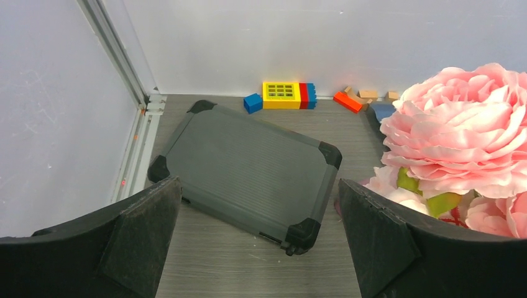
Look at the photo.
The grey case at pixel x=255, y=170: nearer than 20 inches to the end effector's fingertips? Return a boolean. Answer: true
